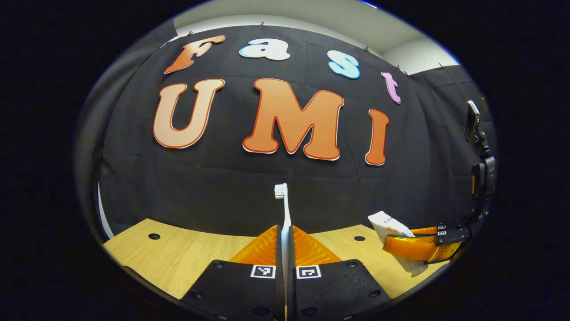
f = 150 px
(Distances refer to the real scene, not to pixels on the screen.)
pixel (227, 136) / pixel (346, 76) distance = 27.2 inches
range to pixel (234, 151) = 19.0 inches
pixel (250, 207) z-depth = 20.4 inches
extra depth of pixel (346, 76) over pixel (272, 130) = 3.1 inches
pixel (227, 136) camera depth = 18.6 inches
